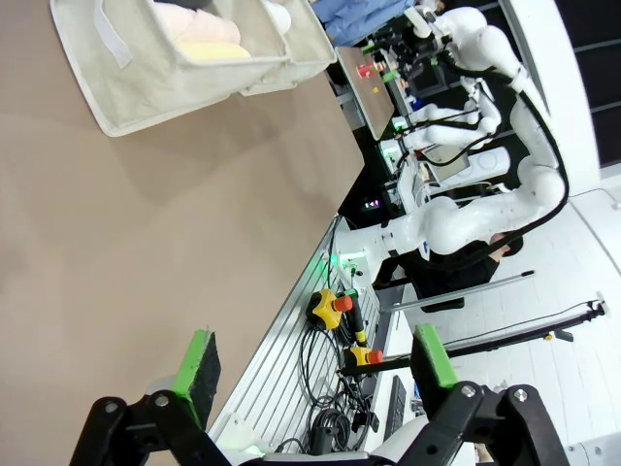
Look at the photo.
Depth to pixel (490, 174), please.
395.5 centimeters.

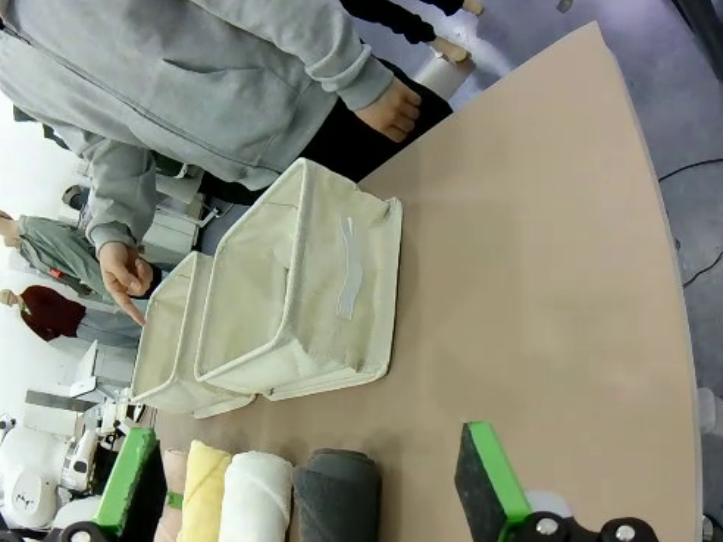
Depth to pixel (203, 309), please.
75.7 centimeters.

